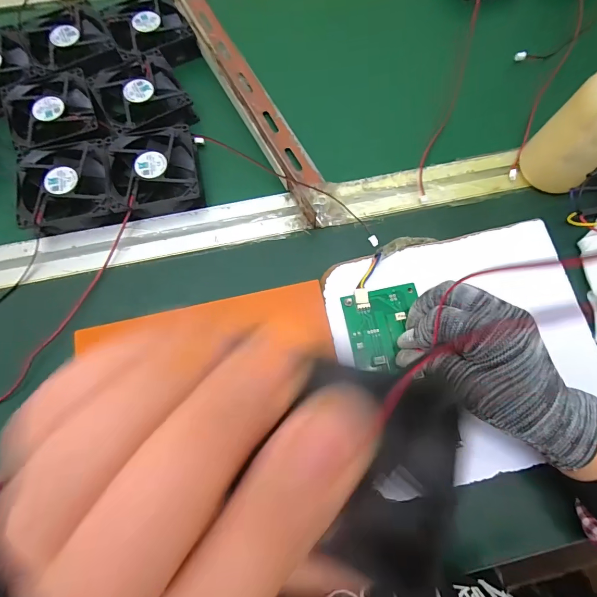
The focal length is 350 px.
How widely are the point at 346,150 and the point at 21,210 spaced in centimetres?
42.4

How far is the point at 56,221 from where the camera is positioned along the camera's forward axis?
325mm

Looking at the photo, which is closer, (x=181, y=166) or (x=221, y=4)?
(x=181, y=166)

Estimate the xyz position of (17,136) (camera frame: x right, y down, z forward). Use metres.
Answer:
(-0.265, -0.154, 0.350)

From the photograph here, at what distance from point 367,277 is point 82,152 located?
289mm

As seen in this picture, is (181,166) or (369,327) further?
(181,166)

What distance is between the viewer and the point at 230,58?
397 mm

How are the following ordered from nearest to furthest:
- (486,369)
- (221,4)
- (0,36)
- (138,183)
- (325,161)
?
(486,369) → (138,183) → (0,36) → (221,4) → (325,161)

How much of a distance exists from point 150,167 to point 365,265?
21.8cm

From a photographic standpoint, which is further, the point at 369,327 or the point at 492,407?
the point at 369,327

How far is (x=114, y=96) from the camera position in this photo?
0.37m

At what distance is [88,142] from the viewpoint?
0.34 meters

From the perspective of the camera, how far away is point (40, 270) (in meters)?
0.34

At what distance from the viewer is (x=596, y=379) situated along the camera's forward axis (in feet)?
0.91

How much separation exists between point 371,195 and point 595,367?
24.5cm

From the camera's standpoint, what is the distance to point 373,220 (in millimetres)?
335

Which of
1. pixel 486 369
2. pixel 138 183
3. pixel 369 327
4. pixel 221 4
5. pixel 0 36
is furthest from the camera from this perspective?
pixel 221 4

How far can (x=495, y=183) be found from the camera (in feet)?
1.12

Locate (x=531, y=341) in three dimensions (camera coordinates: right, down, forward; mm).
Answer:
(143, 27, 208)

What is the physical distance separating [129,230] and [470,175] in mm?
333

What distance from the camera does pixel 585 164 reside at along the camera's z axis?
296 millimetres

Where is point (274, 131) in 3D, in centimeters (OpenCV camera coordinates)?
(-2.3, -17.2, 36.7)

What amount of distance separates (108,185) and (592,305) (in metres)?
0.45
